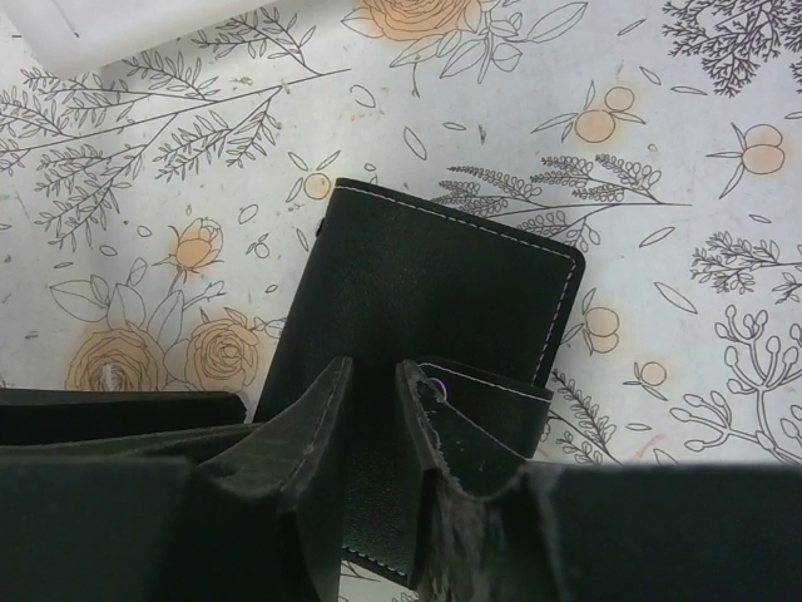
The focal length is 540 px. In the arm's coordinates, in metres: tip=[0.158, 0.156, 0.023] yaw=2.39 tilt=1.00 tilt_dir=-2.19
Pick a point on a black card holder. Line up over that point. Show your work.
Black card holder: at (429, 282)
Going straight down, the gripper lands at: (380, 373)
Gap right in the image ≈ 0.014 m
Gap up in the image ≈ 0.026 m
Image right, in the arm's axes = (cos(yaw), sin(yaw)) = (cos(2.39), sin(2.39)) = (-0.731, 0.683)
Image up, in the arm's axes = (-sin(yaw), cos(yaw)) = (-0.683, -0.731)
Move = gap right · image right + gap up · image up = 0.014 · (-0.731, 0.683) + 0.026 · (-0.683, -0.731) = (-0.028, -0.009) m
Goal = tip + move = (0.158, 0.156) + (-0.028, -0.009) = (0.130, 0.147) m
Length of the move = √((-0.028)² + (-0.009)²) = 0.029 m
Lined up to begin with (within 0.02 m)? 0.029 ≥ 0.02, so no
